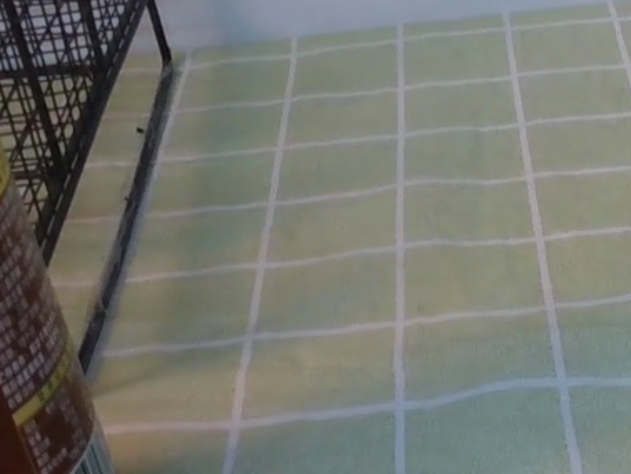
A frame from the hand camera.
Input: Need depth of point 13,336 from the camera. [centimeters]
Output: approx. 27.6 centimetres
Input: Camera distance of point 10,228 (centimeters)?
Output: approx. 27.1 centimetres
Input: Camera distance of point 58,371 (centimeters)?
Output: approx. 29.4 centimetres
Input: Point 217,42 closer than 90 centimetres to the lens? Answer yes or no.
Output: yes
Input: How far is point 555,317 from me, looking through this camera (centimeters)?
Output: approx. 39.3 centimetres
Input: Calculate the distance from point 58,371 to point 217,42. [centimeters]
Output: approx. 34.0 centimetres
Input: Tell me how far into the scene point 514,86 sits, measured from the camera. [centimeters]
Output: approx. 52.7 centimetres
